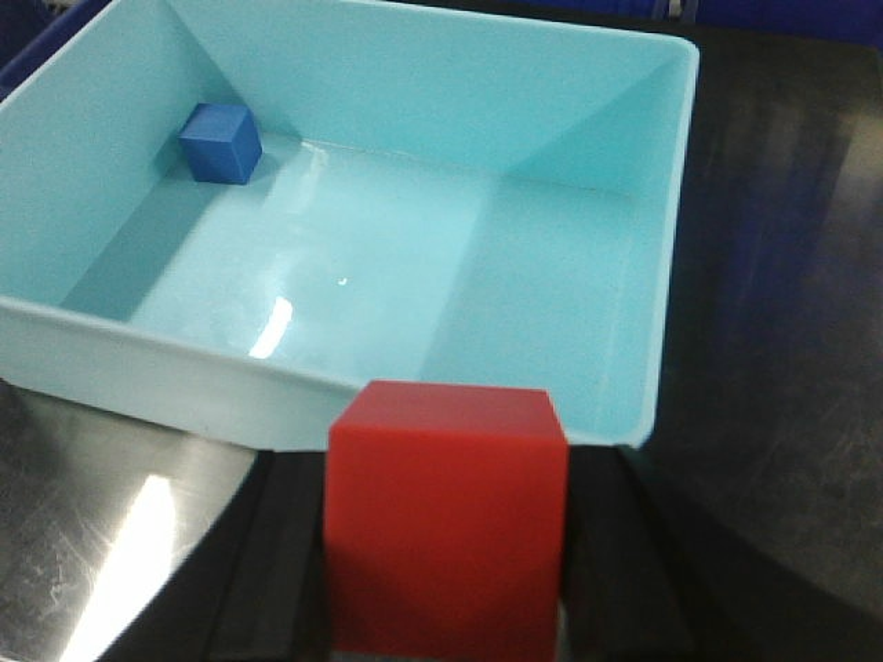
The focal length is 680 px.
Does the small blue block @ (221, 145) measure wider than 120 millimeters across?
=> no
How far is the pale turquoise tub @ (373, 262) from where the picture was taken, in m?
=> approx. 0.40 meters
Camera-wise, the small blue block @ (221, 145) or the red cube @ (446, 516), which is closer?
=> the red cube
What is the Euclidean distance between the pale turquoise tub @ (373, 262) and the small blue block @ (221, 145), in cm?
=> approx. 12 centimeters
